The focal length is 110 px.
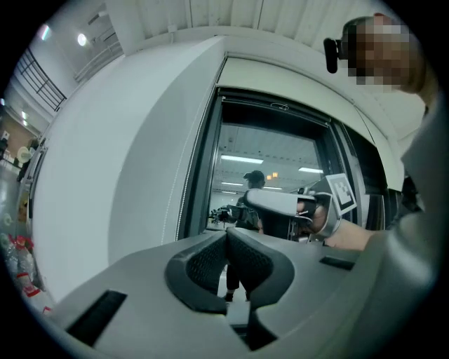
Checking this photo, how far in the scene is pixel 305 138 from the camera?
68.0 cm

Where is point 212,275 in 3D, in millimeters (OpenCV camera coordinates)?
(-11, 85, 73)

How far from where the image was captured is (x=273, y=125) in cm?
64.3

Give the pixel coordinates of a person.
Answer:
(255, 180)

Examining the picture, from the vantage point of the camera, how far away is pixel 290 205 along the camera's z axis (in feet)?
0.454

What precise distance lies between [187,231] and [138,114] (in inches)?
13.70

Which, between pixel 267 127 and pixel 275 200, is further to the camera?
pixel 267 127

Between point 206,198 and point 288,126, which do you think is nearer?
point 206,198

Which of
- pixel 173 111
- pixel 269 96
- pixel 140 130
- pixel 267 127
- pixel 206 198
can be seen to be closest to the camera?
pixel 140 130

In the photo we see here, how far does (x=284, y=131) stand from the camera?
0.670 meters

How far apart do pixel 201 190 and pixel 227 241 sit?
0.292m

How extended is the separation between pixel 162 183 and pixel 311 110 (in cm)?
92.7

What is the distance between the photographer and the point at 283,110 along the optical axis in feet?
1.772

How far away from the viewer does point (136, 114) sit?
13.8cm

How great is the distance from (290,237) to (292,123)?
727mm

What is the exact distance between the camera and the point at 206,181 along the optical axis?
0.388 meters

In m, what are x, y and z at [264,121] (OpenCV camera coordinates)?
(0.258, -0.376, 0.620)

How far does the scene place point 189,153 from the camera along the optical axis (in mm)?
352
